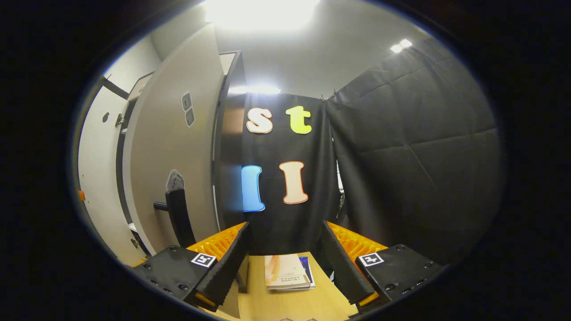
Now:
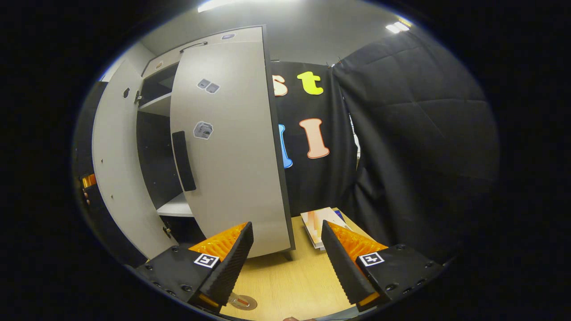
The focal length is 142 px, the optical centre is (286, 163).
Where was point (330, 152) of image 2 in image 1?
[309, 198]
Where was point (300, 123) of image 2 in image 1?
[280, 165]
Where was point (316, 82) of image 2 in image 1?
[306, 118]
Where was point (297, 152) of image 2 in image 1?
[272, 196]
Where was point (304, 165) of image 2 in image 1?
[278, 210]
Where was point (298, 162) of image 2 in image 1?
[272, 206]
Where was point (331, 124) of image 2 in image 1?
[315, 168]
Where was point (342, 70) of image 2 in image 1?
[334, 105]
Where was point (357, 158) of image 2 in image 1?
[340, 206]
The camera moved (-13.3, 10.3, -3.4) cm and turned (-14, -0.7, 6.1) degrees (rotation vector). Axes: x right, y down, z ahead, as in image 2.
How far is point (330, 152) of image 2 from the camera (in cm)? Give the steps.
In image 1: (309, 198)
Lens distortion: too large to triangulate
Estimated depth ≈ 97.0 cm
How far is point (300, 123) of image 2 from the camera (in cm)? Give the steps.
In image 1: (280, 165)
Lens distortion: too large to triangulate
Estimated depth ≈ 90.2 cm
